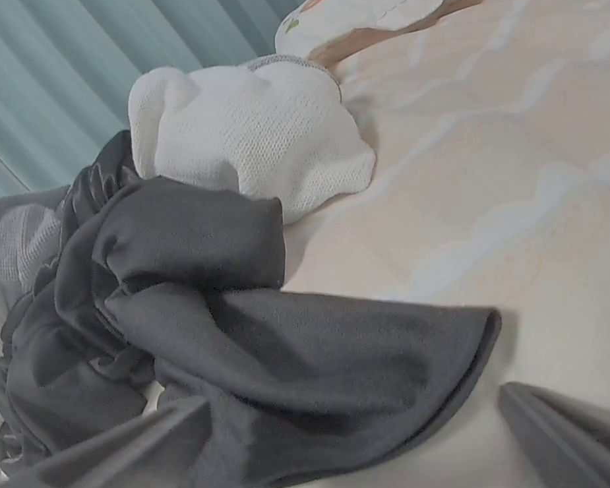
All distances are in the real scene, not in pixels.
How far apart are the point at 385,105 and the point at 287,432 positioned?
229mm

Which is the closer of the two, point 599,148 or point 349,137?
point 599,148

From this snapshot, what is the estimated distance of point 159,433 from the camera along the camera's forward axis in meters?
0.077

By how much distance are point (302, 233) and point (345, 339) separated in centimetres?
9.2

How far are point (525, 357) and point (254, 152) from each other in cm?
15.5

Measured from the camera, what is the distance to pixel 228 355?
0.123 meters

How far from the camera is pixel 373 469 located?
0.086 m

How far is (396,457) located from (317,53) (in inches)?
15.22

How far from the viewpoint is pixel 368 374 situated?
101mm

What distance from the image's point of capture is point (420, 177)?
0.161 metres

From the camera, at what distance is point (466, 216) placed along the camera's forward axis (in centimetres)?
12.6

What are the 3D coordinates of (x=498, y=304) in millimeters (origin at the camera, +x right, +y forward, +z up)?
(59, 95, -19)

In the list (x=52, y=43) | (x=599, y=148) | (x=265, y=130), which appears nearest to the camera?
(x=599, y=148)

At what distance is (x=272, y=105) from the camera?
0.185 meters

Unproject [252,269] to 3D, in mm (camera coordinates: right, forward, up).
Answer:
(-25, 161, -12)

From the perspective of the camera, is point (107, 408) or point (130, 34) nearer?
point (107, 408)

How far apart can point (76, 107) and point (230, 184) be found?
1484mm

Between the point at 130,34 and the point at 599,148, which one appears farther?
the point at 130,34

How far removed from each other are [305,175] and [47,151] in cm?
166.9

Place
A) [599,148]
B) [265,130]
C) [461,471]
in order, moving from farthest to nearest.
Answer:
[265,130] → [599,148] → [461,471]

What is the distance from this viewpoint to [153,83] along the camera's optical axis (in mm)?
204

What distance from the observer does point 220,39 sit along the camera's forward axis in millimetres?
1180

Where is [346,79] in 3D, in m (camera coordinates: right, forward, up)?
(0.042, 0.338, 0.174)
